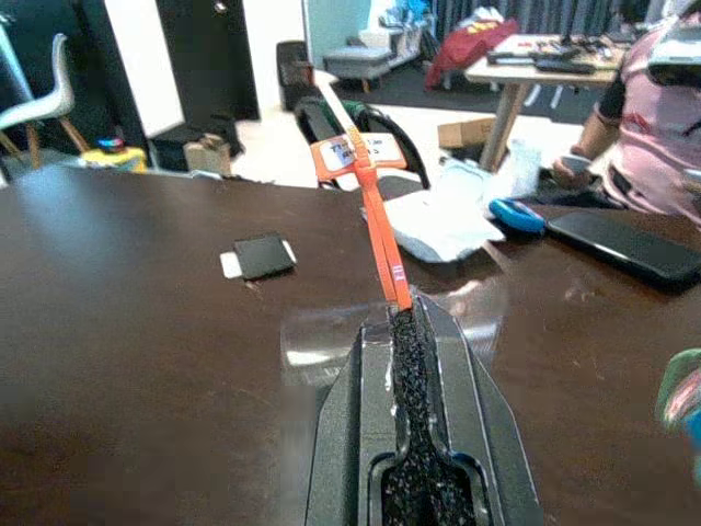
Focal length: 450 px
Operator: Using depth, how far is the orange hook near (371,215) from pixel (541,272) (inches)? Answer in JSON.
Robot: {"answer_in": 16.2}
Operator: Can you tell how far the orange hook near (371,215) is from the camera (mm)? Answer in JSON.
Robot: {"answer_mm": 116}
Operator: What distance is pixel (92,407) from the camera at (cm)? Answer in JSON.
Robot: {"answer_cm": 35.5}
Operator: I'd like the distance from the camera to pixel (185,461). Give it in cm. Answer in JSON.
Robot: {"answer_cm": 30.5}
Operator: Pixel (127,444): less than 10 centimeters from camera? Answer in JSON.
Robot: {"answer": false}
